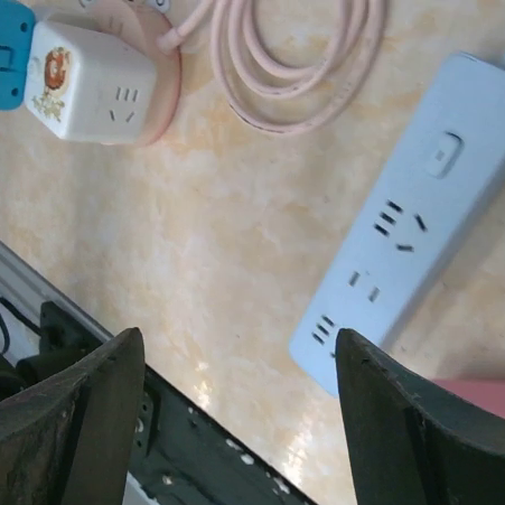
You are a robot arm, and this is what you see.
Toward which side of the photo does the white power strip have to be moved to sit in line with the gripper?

left

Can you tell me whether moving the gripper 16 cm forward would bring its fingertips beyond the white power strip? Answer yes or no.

yes

